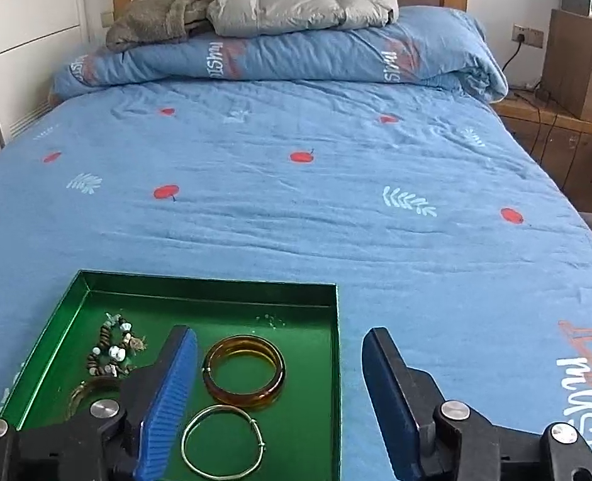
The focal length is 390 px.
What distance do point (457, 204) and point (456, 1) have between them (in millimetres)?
1228

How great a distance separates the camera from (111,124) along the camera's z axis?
2.871 feet

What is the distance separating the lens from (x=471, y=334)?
0.38 metres

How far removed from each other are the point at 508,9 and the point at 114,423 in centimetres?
191.2

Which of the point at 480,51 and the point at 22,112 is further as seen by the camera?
the point at 22,112

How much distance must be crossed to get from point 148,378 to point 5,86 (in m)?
1.61

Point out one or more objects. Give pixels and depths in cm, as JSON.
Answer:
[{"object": "blue bedspread", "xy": [270, 182], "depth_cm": 62.5}]

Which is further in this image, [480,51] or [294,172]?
[480,51]

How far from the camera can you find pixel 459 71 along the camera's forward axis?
108.3cm

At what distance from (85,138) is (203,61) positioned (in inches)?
18.82

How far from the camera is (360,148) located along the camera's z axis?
73.7cm

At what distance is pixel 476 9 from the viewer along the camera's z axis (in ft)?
4.40

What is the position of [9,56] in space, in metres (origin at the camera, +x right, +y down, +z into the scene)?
(-1.117, -0.723, 1.084)

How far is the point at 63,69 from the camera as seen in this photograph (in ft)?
3.65

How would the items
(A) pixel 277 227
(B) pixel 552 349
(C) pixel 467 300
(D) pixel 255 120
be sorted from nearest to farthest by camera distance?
(B) pixel 552 349 → (C) pixel 467 300 → (A) pixel 277 227 → (D) pixel 255 120

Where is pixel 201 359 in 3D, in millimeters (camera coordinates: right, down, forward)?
(-91, 116, 356)

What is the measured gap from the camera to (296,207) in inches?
22.38

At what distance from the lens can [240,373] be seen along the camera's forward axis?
345 millimetres
